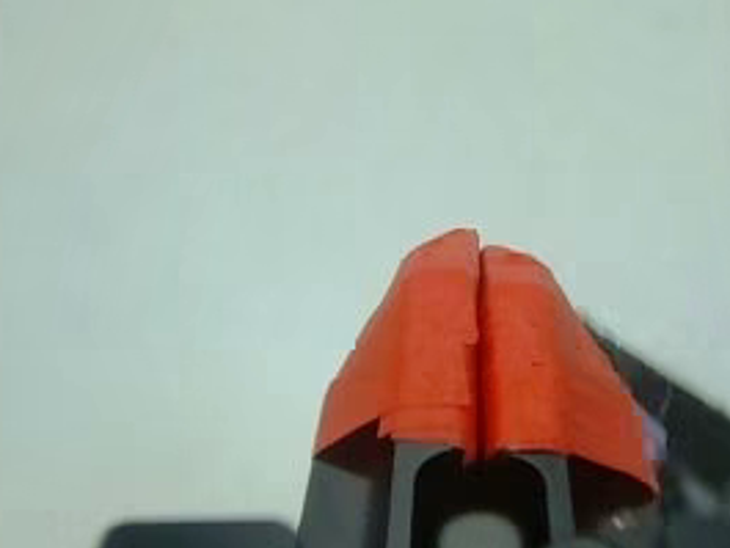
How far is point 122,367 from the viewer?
0.726ft

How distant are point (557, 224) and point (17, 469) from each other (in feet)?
0.557

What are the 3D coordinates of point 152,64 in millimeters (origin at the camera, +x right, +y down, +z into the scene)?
(-82, -81, 346)

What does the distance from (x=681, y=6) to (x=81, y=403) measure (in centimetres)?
33.9

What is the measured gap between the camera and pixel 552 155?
30.1cm

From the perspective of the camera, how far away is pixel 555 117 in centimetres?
32.2

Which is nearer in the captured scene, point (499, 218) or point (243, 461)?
point (243, 461)

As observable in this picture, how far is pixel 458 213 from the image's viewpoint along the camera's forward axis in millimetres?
273

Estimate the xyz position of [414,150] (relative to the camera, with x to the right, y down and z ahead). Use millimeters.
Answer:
(18, -44, 302)

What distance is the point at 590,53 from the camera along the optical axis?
0.364 m

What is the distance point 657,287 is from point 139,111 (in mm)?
194

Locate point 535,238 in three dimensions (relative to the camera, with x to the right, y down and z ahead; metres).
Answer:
(0.055, -0.012, 0.263)

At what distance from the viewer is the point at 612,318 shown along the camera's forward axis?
0.768 feet

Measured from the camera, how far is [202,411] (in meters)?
0.209

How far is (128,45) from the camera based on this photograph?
0.357m

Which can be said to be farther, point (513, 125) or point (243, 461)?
point (513, 125)

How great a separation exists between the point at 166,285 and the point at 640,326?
0.136 metres

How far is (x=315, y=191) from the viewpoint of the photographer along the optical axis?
281 mm

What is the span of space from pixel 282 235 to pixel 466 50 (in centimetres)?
14.8

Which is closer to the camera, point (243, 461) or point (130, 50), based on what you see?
point (243, 461)

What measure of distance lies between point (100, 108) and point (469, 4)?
7.01 inches
